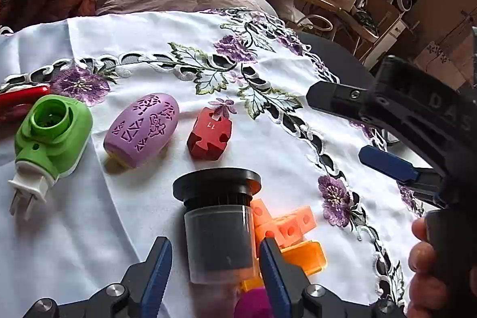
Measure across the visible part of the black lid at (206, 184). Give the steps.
Actual span ~ 5.4 cm
Edges: (172, 187), (260, 180)
Span in the image = sqrt((260 - 172)**2 + (187 - 180)**2) = 88 px
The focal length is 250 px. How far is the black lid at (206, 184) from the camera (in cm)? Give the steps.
Distance from the camera = focal length * actual span / span in the image = 250 * 5.4 / 88 = 15.3 cm
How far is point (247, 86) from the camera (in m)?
0.278
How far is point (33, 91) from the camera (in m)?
0.152
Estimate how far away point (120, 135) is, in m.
0.164
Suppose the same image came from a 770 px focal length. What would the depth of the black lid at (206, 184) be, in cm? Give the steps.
Distance from the camera = focal length * actual span / span in the image = 770 * 5.4 / 88 = 47.2 cm
